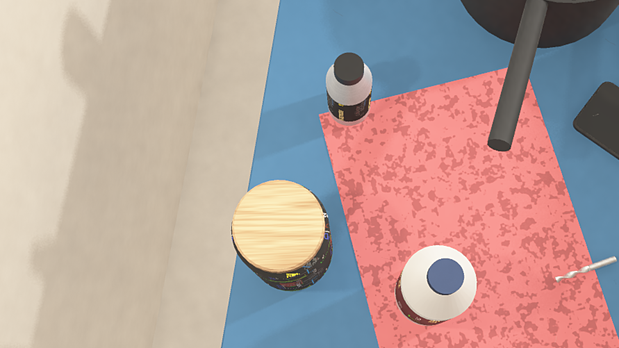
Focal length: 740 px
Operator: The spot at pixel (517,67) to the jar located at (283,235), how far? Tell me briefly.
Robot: Looks like 27.3cm.
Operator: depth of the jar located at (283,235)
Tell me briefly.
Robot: Somewhere near 64.6cm.
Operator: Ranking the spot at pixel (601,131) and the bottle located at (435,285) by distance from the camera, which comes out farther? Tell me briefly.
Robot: The spot at pixel (601,131), I'd say.
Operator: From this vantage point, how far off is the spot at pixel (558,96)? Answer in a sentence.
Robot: I'd say 82.2cm.
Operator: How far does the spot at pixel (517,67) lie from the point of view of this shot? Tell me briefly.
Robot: 69.6cm, roughly.
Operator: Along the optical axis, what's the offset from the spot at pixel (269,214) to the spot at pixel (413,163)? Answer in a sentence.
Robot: It's 16.0cm farther away.
